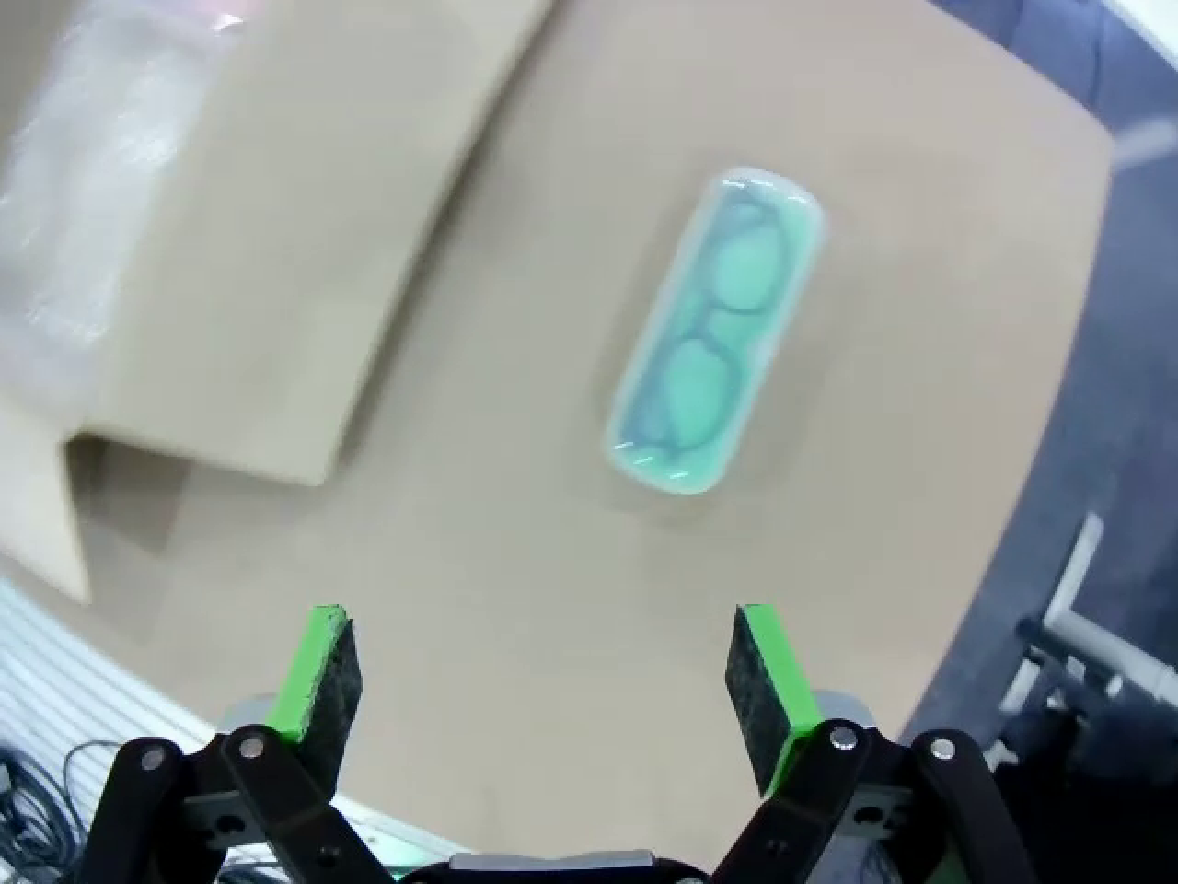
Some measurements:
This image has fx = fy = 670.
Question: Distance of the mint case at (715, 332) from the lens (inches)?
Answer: ~12.5 inches

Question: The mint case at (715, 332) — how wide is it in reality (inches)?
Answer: ~2.6 inches

